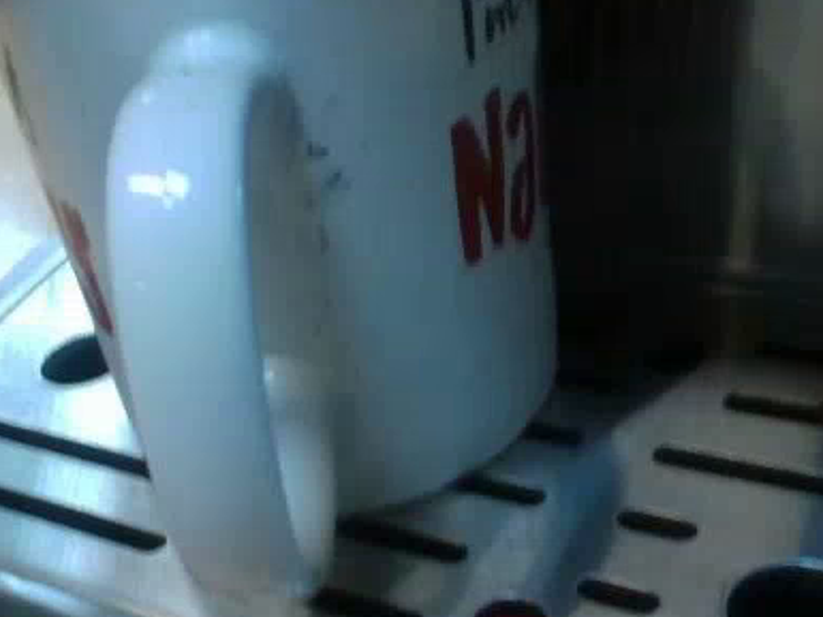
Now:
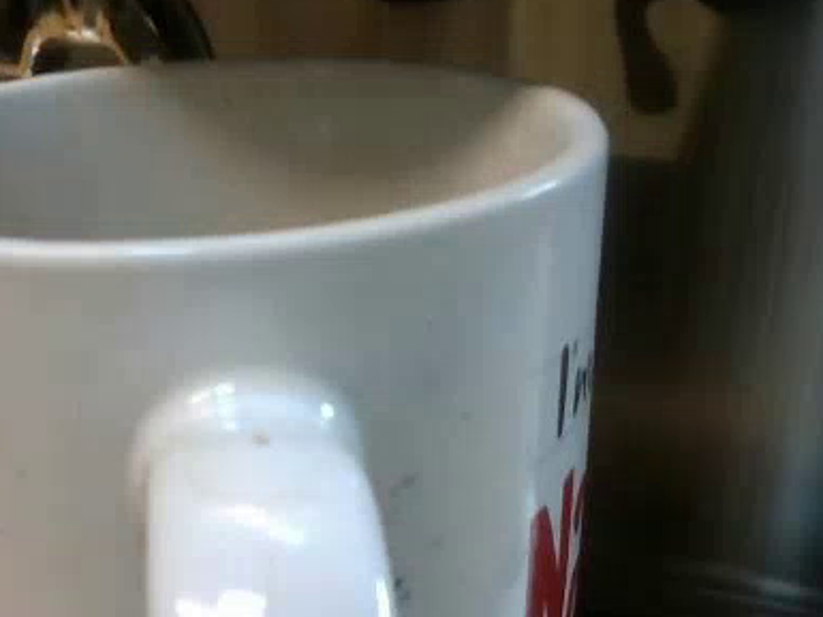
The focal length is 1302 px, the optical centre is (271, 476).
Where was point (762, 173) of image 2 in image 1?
out of view
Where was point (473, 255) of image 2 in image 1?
out of view
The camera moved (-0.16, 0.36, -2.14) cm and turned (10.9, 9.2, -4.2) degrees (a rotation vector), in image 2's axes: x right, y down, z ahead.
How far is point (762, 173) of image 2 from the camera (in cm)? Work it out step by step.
In image 1: out of view, so can't triangulate
Depth ≈ 22.1 cm
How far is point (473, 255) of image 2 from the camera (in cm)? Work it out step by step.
In image 1: out of view, so can't triangulate
Depth ≈ 12.0 cm
